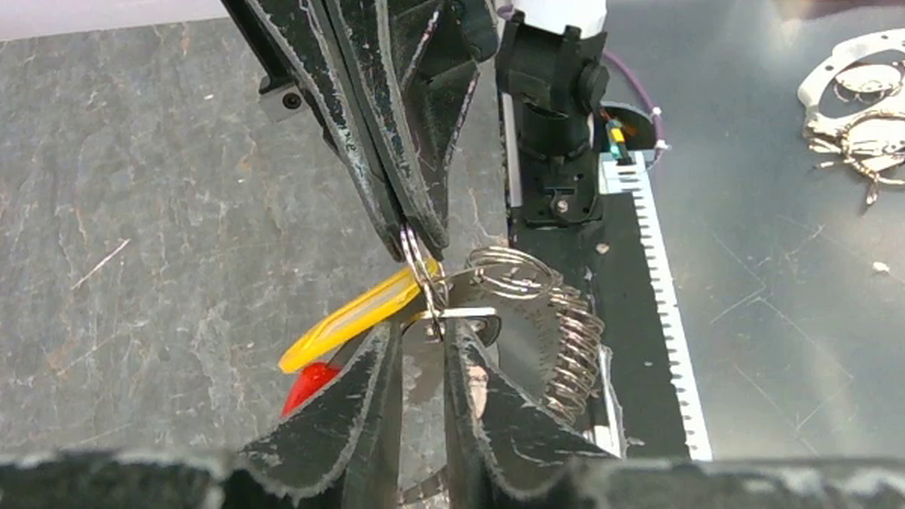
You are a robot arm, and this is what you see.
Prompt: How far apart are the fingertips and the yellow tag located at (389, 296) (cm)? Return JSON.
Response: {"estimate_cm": 1.1}

